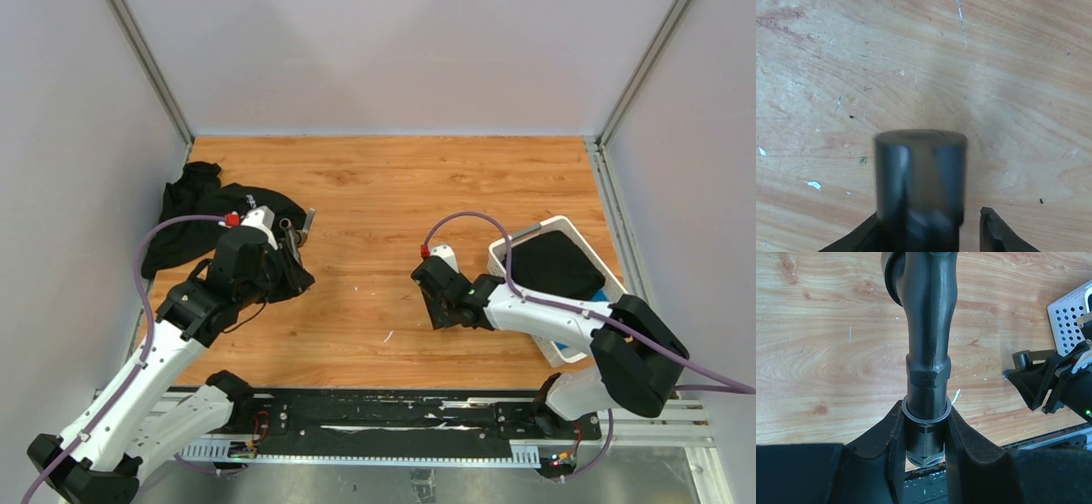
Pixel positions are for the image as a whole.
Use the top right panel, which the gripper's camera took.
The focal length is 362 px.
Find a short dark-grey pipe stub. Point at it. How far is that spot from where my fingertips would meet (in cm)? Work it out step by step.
Where the fingertips would meet: at (937, 217), depth ≈ 14.9 cm
Short dark-grey pipe stub: at (920, 189), depth ≈ 11.0 cm
Ahead = object depth − fingertip depth = 11.0 − 14.9 = -3.9 cm
Right of the fingertips ≈ -0.4 cm
Down from the fingertips ≈ -1.4 cm
Straight-line distance = √(ahead² + right² + down²) = √((-3.9)² + (-0.4)² + (-1.4)²) = 4.2 cm
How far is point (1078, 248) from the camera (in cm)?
18.9
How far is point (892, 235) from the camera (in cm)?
11.5
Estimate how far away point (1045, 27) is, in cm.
15.1
